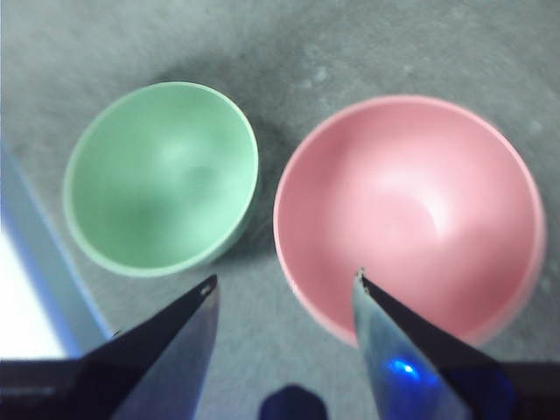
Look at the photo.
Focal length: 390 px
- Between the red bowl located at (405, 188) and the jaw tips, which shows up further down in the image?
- The jaw tips are further down in the image.
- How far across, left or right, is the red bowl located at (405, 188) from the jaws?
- Looks like 9.1cm right.
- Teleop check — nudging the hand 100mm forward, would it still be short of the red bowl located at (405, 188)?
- Yes.
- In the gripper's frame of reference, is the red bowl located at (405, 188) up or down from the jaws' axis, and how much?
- It's 2.2cm down in the gripper's frame.
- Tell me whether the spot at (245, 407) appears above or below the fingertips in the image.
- In the image, the spot at (245, 407) is below the fingertips.
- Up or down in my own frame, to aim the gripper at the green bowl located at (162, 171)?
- Go down.
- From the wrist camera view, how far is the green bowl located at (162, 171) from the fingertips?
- About 25.3cm straight-line.
